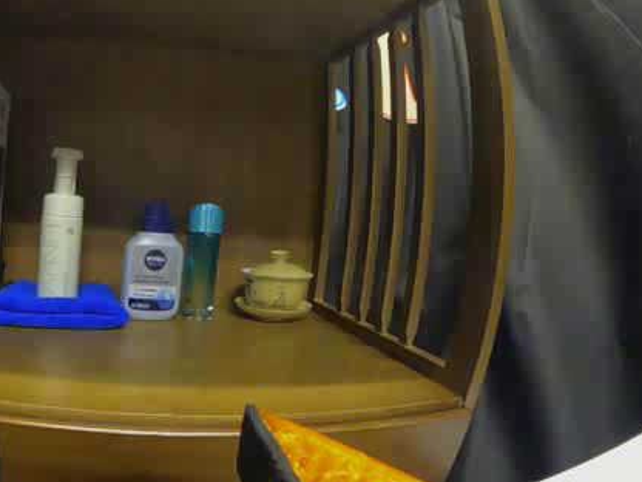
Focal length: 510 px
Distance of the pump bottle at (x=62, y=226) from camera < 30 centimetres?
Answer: no
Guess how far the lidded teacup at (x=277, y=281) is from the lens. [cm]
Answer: roughly 56.9 centimetres
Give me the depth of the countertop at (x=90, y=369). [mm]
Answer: roughly 331 millimetres
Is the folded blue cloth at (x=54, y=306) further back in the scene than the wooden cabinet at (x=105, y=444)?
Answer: yes
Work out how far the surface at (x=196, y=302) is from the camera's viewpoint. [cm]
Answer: roughly 54.1 centimetres
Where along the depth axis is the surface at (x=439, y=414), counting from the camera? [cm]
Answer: roughly 34.6 centimetres
